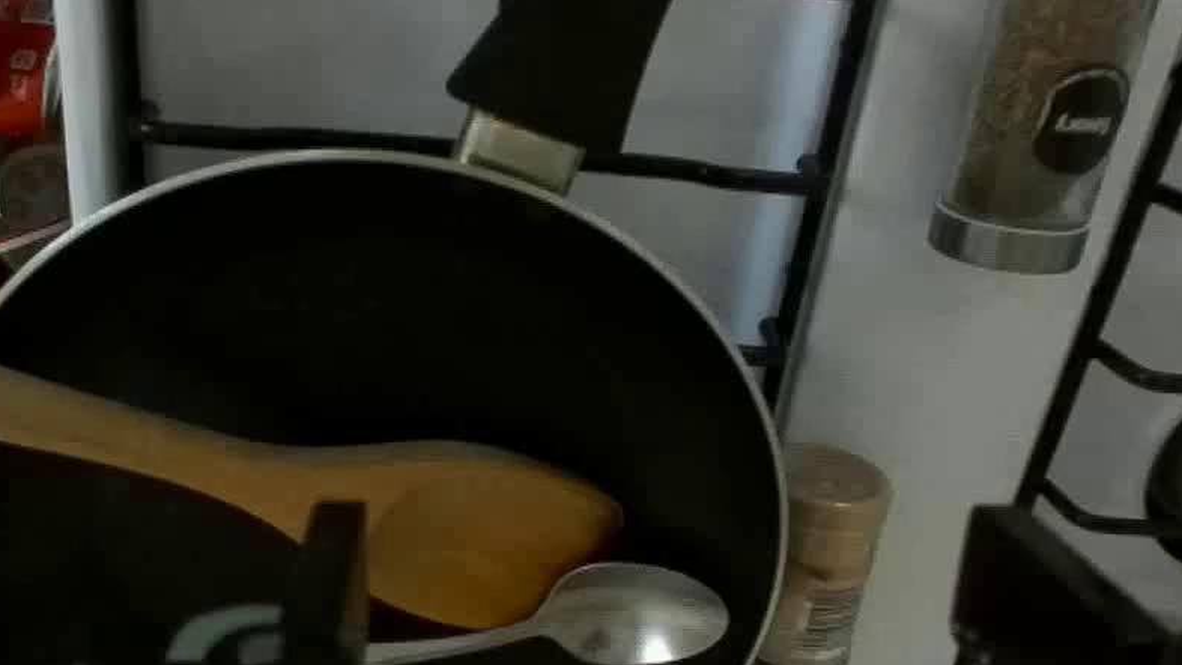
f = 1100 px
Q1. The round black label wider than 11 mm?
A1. yep

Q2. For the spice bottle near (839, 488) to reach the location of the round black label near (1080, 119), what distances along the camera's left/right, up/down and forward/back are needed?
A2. right: 44 mm, up: 110 mm and back: 70 mm

